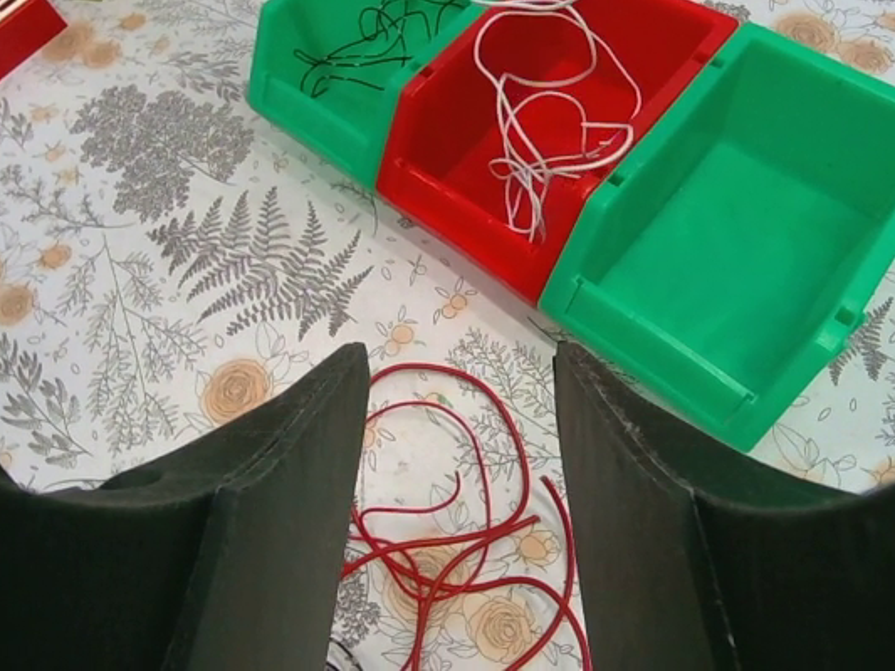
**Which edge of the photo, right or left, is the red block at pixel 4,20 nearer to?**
left

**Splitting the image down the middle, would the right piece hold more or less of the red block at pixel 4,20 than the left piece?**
less

